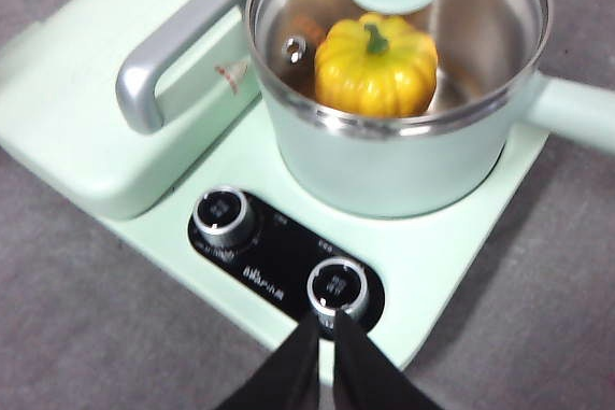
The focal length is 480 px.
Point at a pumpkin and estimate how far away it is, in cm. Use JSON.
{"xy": [377, 62], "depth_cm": 29.0}
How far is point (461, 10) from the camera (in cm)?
29.2
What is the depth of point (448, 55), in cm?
30.9
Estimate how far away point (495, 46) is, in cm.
28.2
